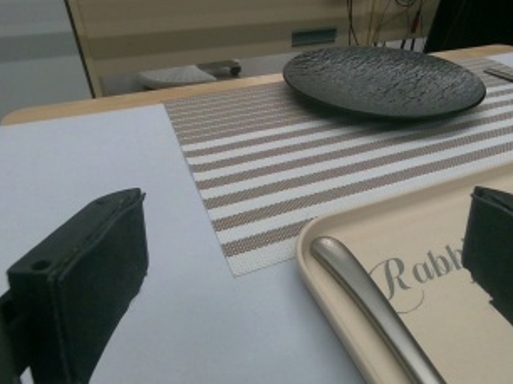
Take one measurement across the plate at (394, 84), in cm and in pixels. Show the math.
Real span ≈ 19.9 cm
Edge pixels: (284, 68), (483, 97)
Apparent span = √((483 - 284)² + (97 - 68)²) = 201 px
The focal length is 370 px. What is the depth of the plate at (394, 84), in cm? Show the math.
Distance = focal length × real span / apparent span = 370 × 19.9 / 201 = 36.6 cm
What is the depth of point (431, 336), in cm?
16.6
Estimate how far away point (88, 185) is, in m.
0.26
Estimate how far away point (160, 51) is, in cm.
134.4
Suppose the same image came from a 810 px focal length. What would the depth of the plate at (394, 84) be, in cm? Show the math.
Distance = focal length × real span / apparent span = 810 × 19.9 / 201 = 80.2 cm
